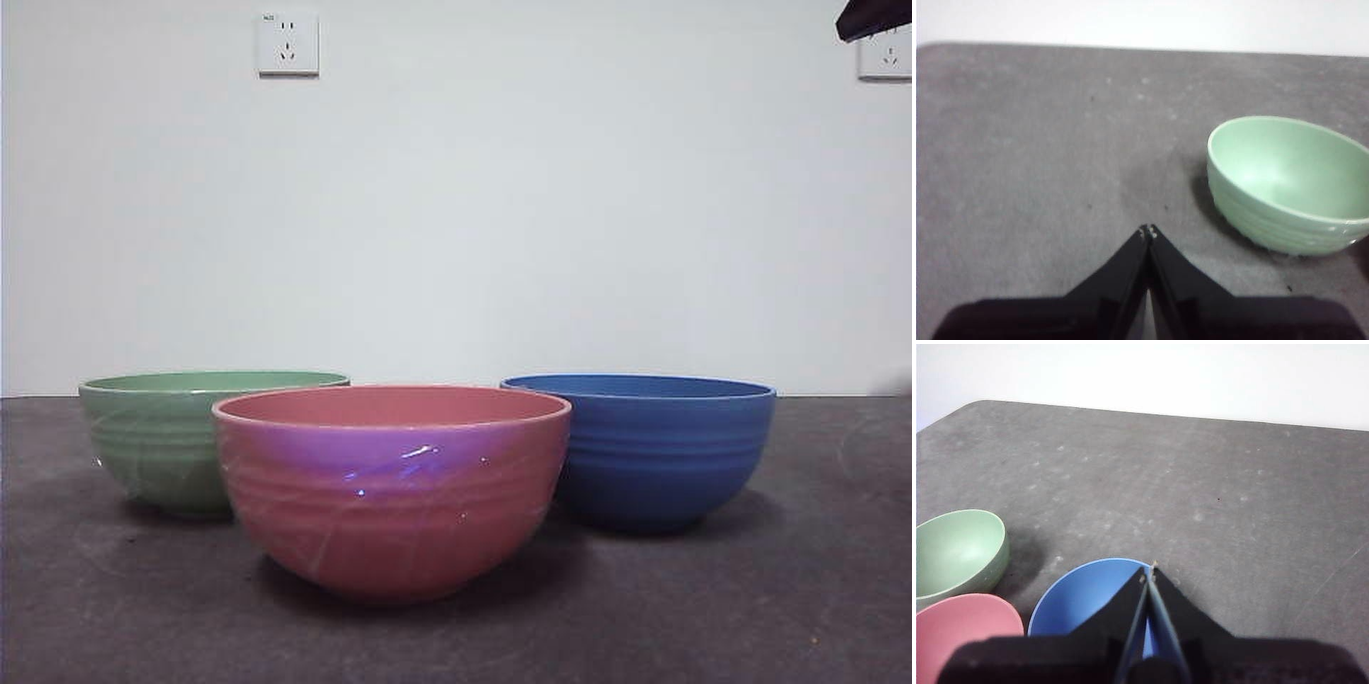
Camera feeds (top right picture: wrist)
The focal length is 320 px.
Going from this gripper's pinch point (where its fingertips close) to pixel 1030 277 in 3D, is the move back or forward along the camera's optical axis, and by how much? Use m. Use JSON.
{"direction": "forward", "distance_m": 0.110}

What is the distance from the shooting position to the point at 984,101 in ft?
1.53

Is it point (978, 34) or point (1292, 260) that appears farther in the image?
point (978, 34)

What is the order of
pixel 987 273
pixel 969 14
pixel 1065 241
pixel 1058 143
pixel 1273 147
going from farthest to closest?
pixel 969 14
pixel 1058 143
pixel 1273 147
pixel 1065 241
pixel 987 273

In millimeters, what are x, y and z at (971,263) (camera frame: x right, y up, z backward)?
(-136, -71, -248)

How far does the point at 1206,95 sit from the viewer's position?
1.797ft

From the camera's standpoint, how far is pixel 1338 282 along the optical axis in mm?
262

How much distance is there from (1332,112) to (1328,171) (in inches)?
10.56

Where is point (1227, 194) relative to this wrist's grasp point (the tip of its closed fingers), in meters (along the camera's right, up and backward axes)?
(0.062, 0.008, -0.116)

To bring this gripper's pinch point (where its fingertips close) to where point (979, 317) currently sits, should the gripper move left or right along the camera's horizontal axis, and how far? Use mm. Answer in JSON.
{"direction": "left", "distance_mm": 28}

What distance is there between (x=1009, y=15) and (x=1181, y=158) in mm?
525

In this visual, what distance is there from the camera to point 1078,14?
2.231 feet

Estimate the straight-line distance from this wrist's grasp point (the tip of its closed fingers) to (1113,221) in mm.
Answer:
167

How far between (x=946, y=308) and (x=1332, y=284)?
287 millimetres

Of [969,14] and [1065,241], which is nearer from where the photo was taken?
[1065,241]

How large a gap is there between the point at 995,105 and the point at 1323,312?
1.589 feet

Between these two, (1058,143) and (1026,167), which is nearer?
(1026,167)

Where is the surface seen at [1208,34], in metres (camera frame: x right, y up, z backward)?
(0.139, 0.311, -0.740)

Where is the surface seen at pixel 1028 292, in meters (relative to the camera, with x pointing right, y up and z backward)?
(-0.086, -0.088, -0.233)

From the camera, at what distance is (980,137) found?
38.7 centimetres

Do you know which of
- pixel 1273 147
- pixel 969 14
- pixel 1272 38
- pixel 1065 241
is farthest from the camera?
pixel 1272 38

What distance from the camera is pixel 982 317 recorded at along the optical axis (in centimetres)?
5.3

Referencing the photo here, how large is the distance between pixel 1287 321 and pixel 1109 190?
28.3 centimetres

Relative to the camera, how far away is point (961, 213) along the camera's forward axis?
28.8 cm

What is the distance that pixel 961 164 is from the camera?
1.128 ft

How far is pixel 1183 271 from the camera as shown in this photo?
0.09 meters

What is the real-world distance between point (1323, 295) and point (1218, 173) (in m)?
0.12
